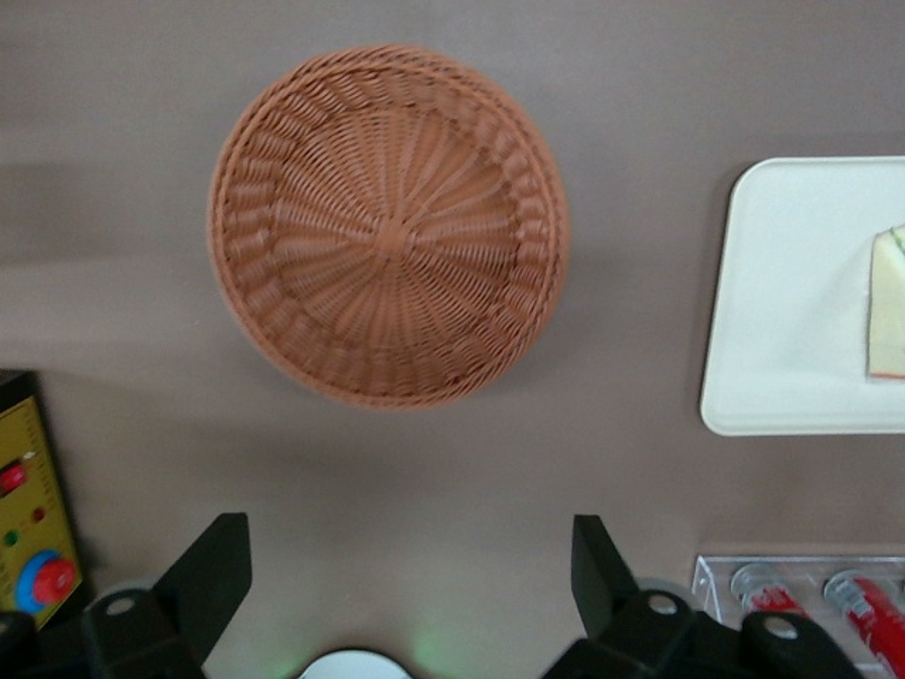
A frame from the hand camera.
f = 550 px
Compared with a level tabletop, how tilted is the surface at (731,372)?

approx. 0 deg

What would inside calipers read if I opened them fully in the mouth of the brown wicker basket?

approx. 27.2 cm

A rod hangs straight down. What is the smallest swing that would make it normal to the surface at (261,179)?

approx. 58 deg

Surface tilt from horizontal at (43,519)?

approx. 88 deg

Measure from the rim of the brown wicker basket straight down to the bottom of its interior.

approx. 4.7 cm

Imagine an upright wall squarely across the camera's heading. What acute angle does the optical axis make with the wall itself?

approx. 19 deg

